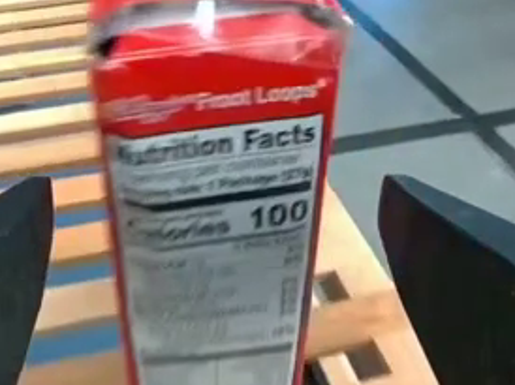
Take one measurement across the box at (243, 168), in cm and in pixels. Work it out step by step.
Physical size ~ 3.5 cm
Endpoints: (105, 176), (326, 164)
Size in the image = sqrt((326 - 105)**2 + (176 - 164)**2) = 221 px
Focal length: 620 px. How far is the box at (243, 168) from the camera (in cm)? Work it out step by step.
Distance from the camera = focal length * physical size / size in the image = 620 * 3.5 / 221 = 9.8 cm
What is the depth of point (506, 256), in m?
0.073
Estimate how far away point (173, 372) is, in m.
0.129
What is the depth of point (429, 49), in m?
2.377
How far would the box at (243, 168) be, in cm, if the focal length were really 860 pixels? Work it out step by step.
Distance from the camera = focal length * physical size / size in the image = 860 * 3.5 / 221 = 13.6 cm
